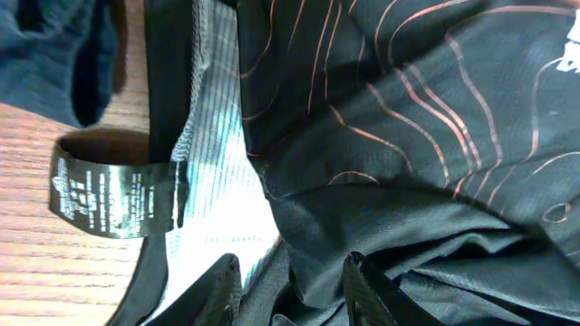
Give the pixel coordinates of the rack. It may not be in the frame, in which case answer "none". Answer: none
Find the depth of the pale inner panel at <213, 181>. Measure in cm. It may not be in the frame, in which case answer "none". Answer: 12.4
